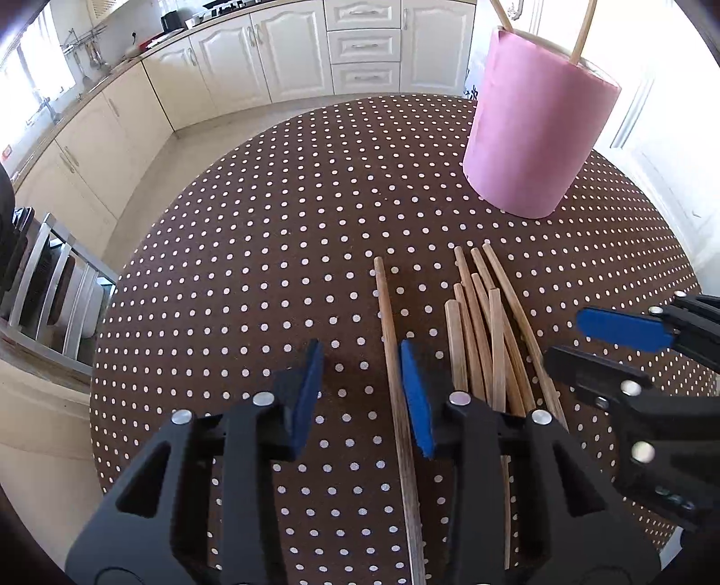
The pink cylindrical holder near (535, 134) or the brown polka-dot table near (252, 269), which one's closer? the pink cylindrical holder
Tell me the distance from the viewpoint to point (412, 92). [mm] 1406 mm
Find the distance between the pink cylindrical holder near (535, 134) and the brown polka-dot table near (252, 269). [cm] 16.9 cm
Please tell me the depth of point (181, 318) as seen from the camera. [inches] 5.3 in
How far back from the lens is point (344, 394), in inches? 4.5 in
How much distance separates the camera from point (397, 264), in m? 0.145 m
